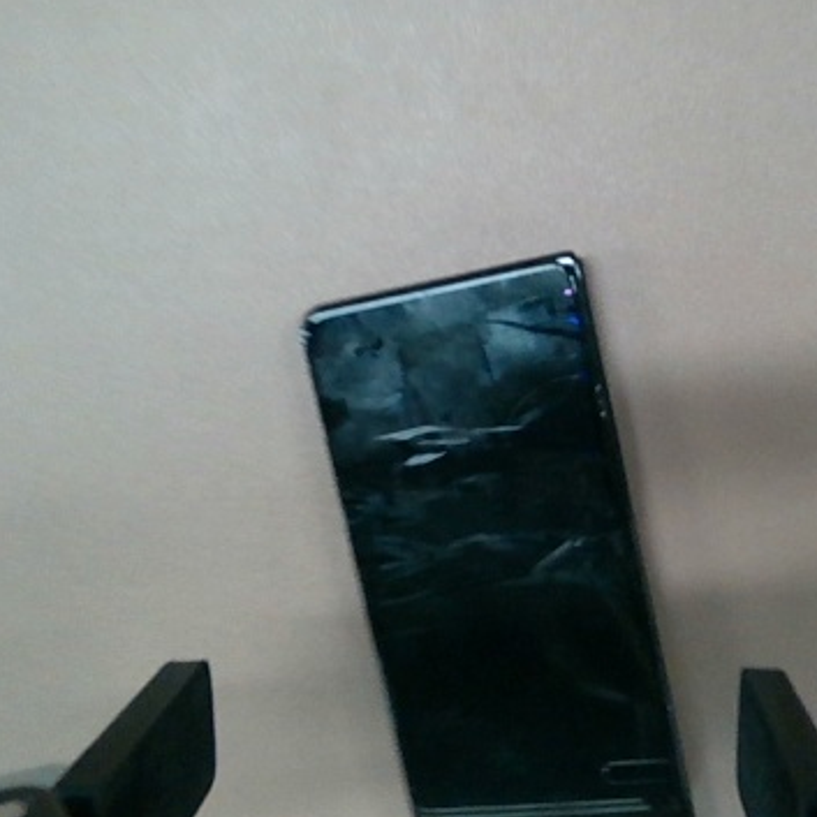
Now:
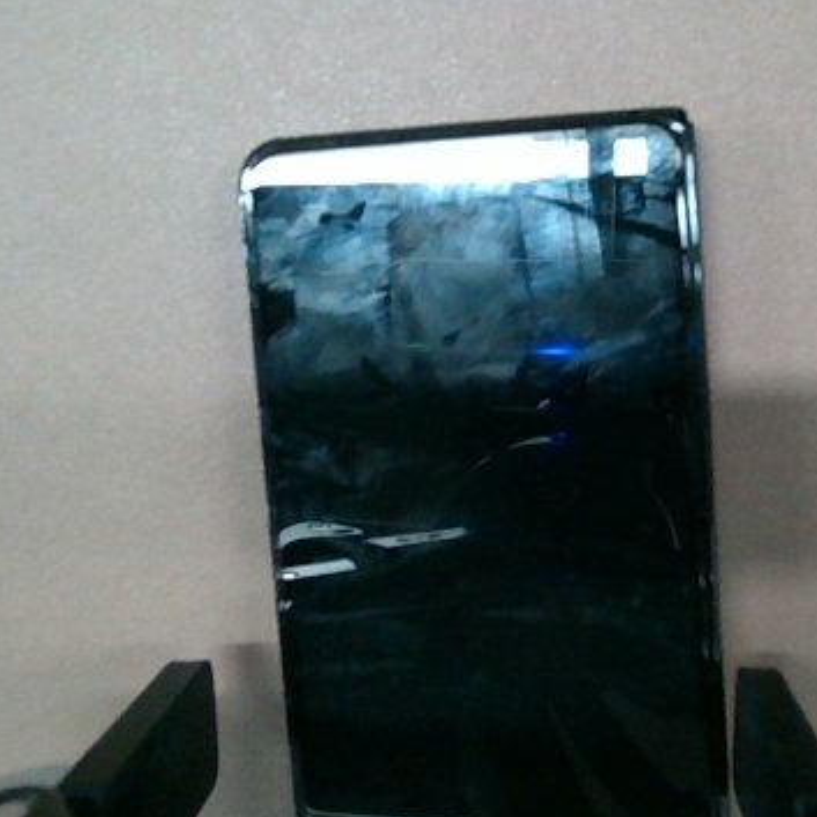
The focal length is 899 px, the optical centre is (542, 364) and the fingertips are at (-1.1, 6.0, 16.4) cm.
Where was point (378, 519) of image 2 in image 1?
[418, 535]
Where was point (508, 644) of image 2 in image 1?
[512, 603]
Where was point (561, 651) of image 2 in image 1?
[546, 604]
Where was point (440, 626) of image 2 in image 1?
[469, 596]
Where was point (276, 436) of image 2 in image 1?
[347, 491]
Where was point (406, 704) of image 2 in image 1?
[453, 650]
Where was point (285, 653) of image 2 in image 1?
[373, 628]
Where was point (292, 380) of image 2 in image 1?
[352, 455]
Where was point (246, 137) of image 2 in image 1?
[299, 301]
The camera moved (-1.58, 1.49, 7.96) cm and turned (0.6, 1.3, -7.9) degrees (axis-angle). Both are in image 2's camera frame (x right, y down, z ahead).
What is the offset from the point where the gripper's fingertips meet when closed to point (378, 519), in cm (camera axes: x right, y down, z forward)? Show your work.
Match in image 1: (418, 535)
Lens distortion: small
With the camera's turn undone = (418, 535) rotated by (-0.6, -1.3, 7.9) degrees = (374, 525)
Parallax in y = 525 - 519 = 6 px, too small to triangulate
Depth by eye ~ 14.5 cm
Right of the camera = (x - centre x) * depth / focal length = (378 - 542) * 14.5 / 899 = -2.6 cm
Down from the camera = (y - centre y) * depth / focal length = (519 - 364) * 14.5 / 899 = 2.5 cm
Offset = (right, down, depth) - fingertips = (-2.6, 2.5, 14.5) - (-1.1, 6.0, 16.4) = (-1.5, -3.5, -1.9) cm
Would closing now pinch that exact spot? no
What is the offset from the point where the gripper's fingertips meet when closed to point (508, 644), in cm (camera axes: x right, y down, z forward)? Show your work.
Match in image 1: (512, 603)
Lens distortion: small
With the camera's turn undone = (512, 603) rotated by (-0.6, -1.3, 7.9) degrees = (458, 606)
Parallax in x = 458 - 508 = -50 px
Pixels from centre = 458 - 542 = -84 px
Depth = (focal length * move right - pixels from centre * move ahead) / parallax = (899 * (-1.58) - (-84) * 7.96) / (-50) = (-1420.42 - (-668.64)) / (-50) = -751.78 / (-50) = 15.0 cm
Right of the camera = (x - centre x) * depth / focal length = (508 - 542) * 15.0 / 899 = -0.6 cm
Down from the camera = (y - centre y) * depth / focal length = (644 - 364) * 15.0 / 899 = 4.7 cm
Offset = (right, down, depth) - fingertips = (-0.6, 4.7, 15.0) - (-1.1, 6.0, 16.4) = (0.5, -1.3, -1.4) cm
Would closing now pinch that exact spot? maybe
